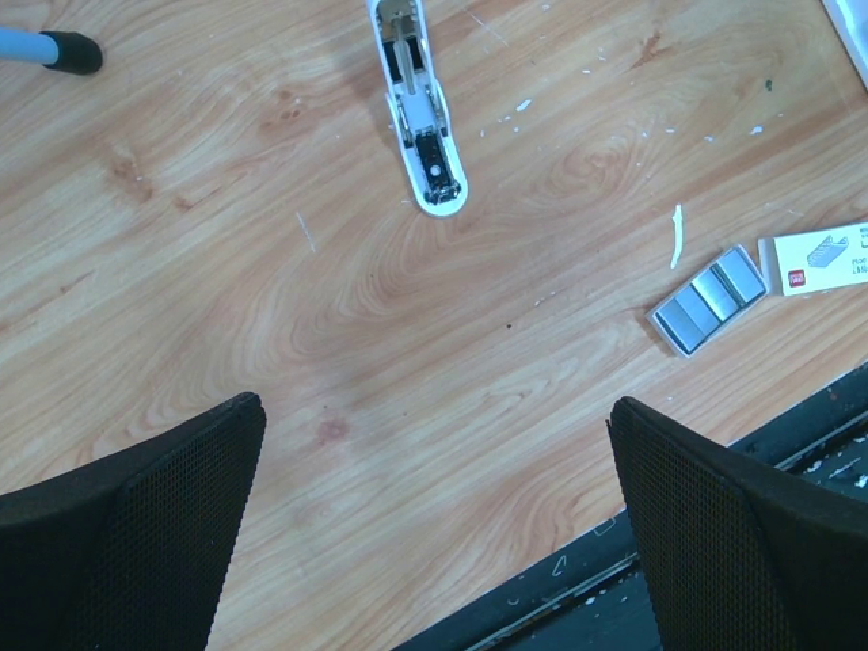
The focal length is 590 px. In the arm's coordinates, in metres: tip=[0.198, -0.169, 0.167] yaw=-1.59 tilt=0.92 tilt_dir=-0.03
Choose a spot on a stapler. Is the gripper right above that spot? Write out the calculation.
Stapler: at (417, 102)
Spot straight below the gripper: (433, 381)
Offset right in the image ~ -0.011 m
Offset up in the image ~ 0.135 m
Image right, in the arm's axes = (cos(yaw), sin(yaw)) = (cos(-1.59), sin(-1.59)) = (-0.019, -1.000)
Image up, in the arm's axes = (-sin(yaw), cos(yaw)) = (1.000, -0.019)
Move = offset right * image right + offset up * image up = -0.011 * (-0.019, -1.000) + 0.135 * (1.000, -0.019) = (0.135, 0.008) m
New position = tip + move = (0.198, -0.169) + (0.135, 0.008) = (0.333, -0.161) m
Length of the move = sqrt(0.135**2 + 0.008**2) = 0.135 m
Lined up (within 0.02 m)? 0.135 >= 0.02, so no
